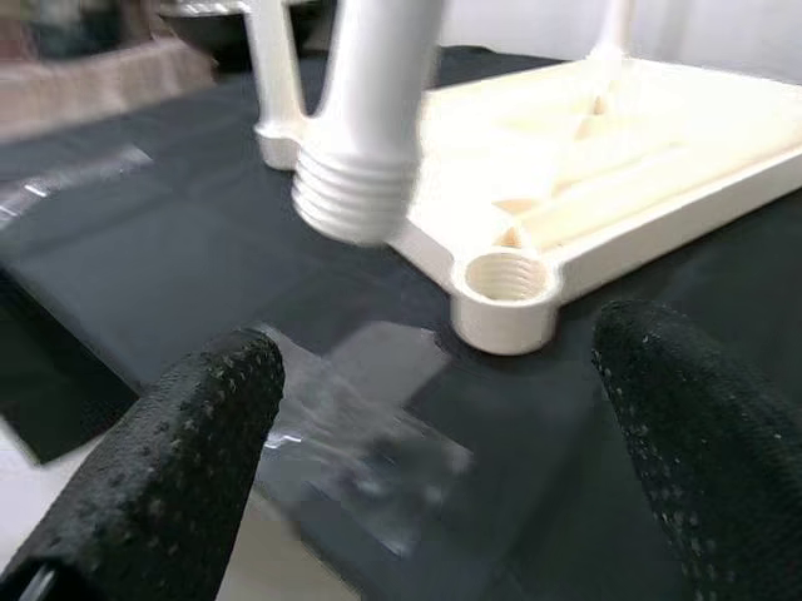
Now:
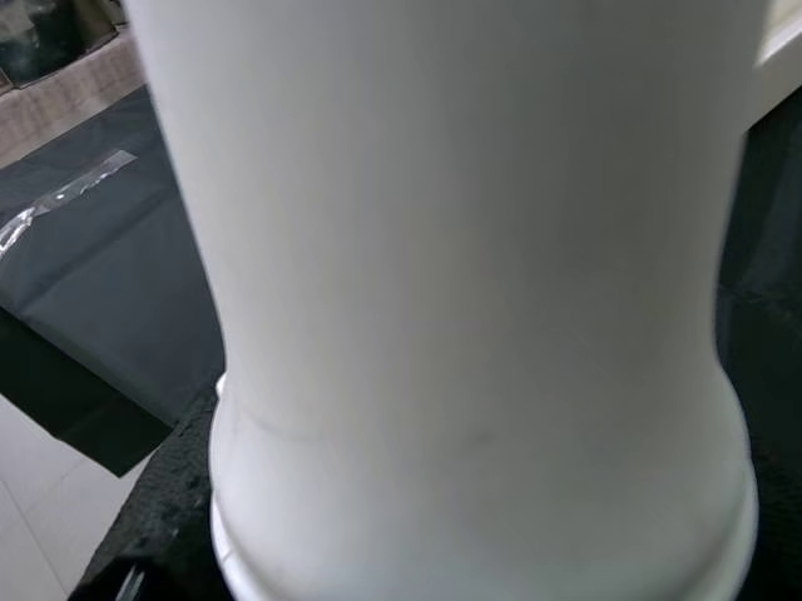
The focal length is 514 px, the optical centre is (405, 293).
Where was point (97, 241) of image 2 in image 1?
[101, 223]
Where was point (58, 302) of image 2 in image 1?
[55, 266]
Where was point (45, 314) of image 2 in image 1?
[41, 274]
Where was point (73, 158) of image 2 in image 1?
[92, 146]
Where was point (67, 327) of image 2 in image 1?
[59, 289]
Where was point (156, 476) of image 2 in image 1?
on the gripper
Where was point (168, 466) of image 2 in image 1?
on the gripper
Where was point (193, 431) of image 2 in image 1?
on the gripper
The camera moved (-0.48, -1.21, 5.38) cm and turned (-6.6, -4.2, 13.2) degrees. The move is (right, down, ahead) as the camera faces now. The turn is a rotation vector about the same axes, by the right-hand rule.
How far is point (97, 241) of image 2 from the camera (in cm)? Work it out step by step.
In image 1: (101, 223)
Lens distortion: small
Corrected for the turn = (101, 223) rotated by (6.6, 4.2, -13.2) degrees = (131, 232)
Parallax in x = 131 − 97 = 34 px
Pixels from centre = 131 − 405 = -274 px
Depth = (focal length × move right − pixels from centre × move ahead) / parallax = (514 × (-0.48) − (-274) × 5.38) / 34 = (-246.72 − (-1474.12)) / 34 = 1227.4 / 34 = 36.1 cm
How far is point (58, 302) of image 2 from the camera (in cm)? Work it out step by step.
In image 1: (55, 266)
Lens distortion: small
Corrected for the turn = (55, 266) rotated by (6.6, 4.2, -13.2) degrees = (103, 283)
Parallax in x = 103 − 58 = 45 px
Pixels from centre = 103 − 405 = -302 px
Depth = (focal length × move right − pixels from centre × move ahead) / parallax = (514 × (-0.48) − (-302) × 5.38) / 45 = (-246.72 − (-1624.76)) / 45 = 1378.04 / 45 = 30.6 cm
